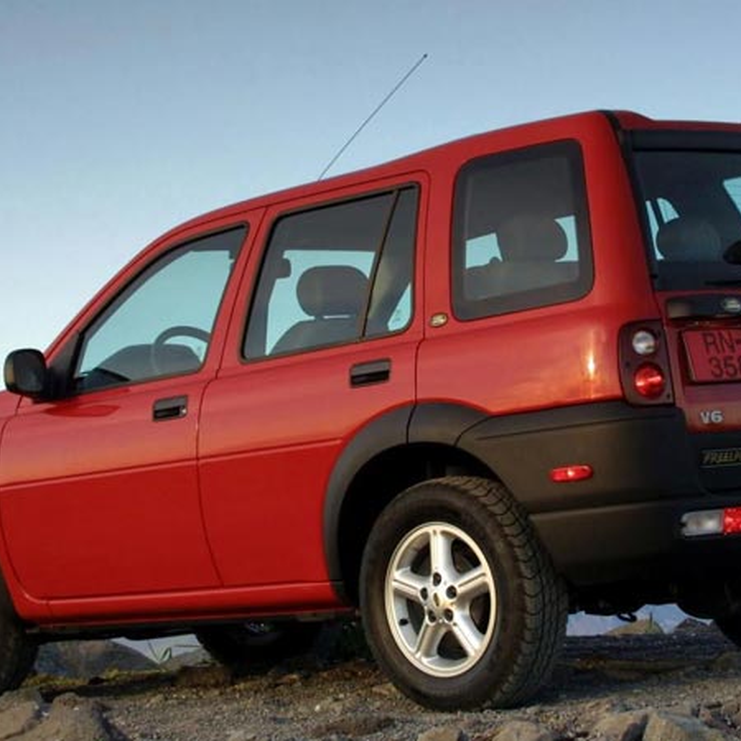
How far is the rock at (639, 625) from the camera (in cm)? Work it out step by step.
Edges: (607, 632), (662, 626)
Physical size ≈ 33.7 cm
Size in the image = √((662 - 607)² + (632 - 626)²) = 55 px
Focal length ≈ 1710 px
Distance from the camera = focal length × physical size / size in the image = 1710 × 33.7 / 55 = 1047.8 cm
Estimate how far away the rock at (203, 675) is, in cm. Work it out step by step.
Edges: (178, 680), (233, 675)
Physical size ≈ 26.5 cm
Size in the image = √((233 - 178)² + (680 - 675)²) = 55 px
Distance from the camera = focal length × physical size / size in the image = 1710 × 26.5 / 55 = 823.9 cm
